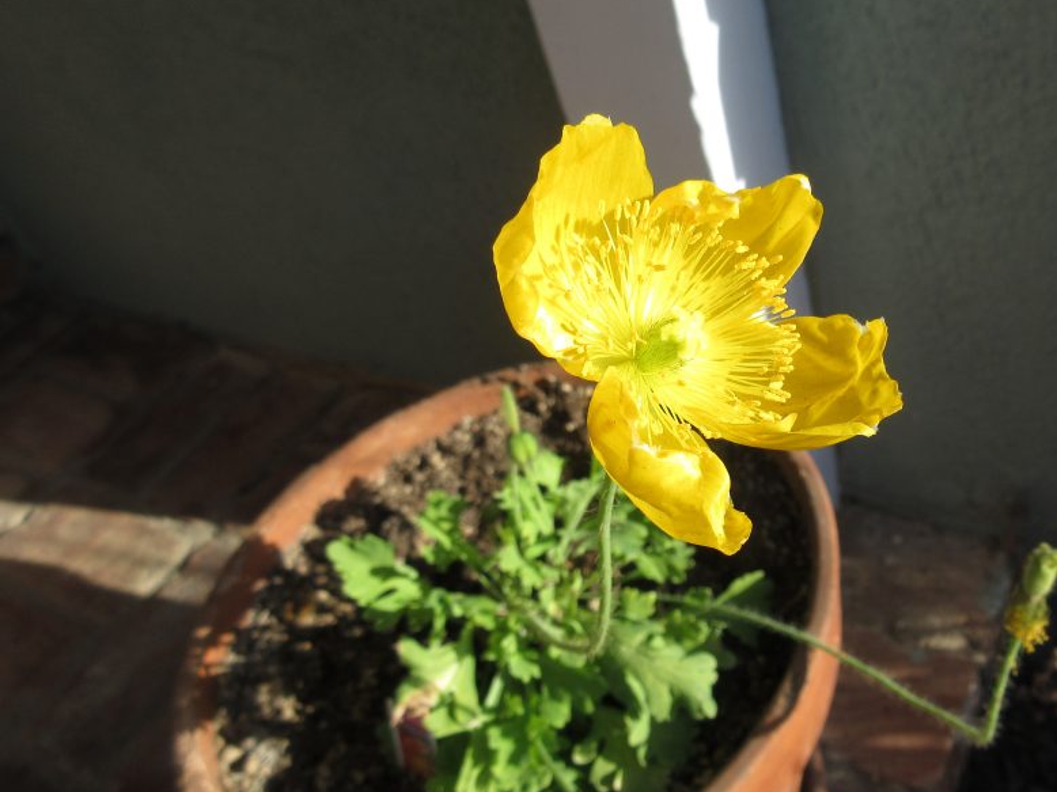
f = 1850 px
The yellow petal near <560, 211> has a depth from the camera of 0.345 meters.
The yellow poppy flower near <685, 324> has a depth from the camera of 0.371 meters.
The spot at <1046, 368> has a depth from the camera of 0.499 meters.
